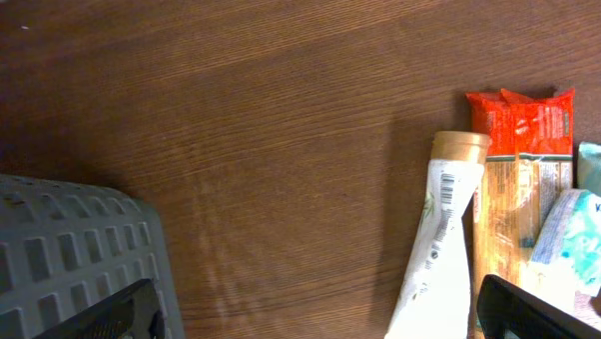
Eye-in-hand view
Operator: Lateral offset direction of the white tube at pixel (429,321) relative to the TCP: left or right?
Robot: right
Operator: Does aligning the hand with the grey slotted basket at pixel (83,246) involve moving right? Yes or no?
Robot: no
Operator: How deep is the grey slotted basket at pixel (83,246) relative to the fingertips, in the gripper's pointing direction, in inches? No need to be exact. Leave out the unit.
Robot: 4
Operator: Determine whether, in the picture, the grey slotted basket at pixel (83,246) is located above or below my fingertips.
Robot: above
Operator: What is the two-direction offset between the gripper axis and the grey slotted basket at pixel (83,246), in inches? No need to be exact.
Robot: left: 7, down: 3
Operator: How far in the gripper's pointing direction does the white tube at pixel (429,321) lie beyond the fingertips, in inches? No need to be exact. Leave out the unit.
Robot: 6
